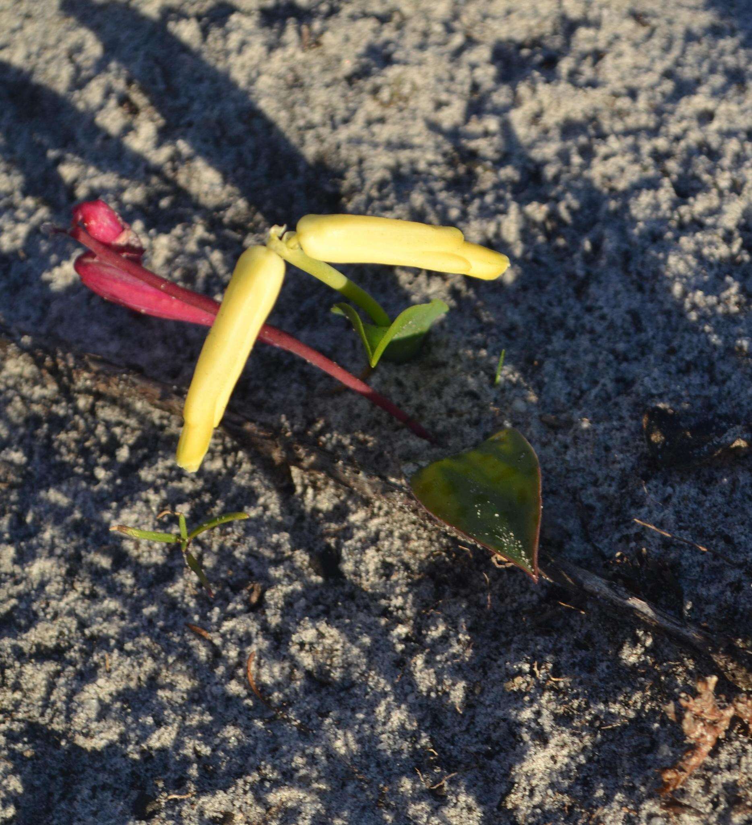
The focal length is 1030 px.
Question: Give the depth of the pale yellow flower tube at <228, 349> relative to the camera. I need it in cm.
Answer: ~12.3 centimeters.

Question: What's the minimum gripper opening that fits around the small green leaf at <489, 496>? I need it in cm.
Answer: ~1.6 centimeters.

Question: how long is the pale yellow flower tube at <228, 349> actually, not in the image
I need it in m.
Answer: ~0.028 meters.

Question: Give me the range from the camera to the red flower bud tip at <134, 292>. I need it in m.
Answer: ~0.142 meters.

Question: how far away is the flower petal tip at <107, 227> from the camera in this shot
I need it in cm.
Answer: ~14.3 centimeters.

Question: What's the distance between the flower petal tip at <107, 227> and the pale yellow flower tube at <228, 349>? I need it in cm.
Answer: ~3.3 centimeters.

